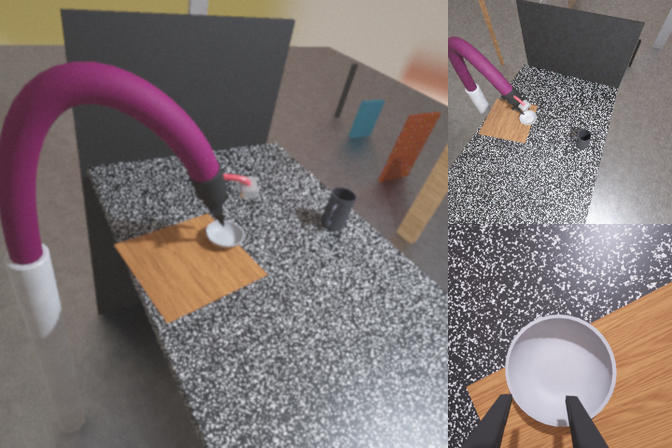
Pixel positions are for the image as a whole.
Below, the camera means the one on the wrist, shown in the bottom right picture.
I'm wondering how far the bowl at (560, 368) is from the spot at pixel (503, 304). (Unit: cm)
Straight line: 9.7 centimeters.

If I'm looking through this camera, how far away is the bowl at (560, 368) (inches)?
About 6.6 inches from the camera.

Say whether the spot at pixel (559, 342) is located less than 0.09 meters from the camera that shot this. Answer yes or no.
No

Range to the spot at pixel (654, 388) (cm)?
Roughly 16.2 centimeters from the viewpoint.

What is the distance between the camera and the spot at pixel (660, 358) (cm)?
The camera is 16.2 centimeters from the spot at pixel (660, 358).

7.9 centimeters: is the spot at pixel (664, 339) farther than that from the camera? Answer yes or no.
Yes

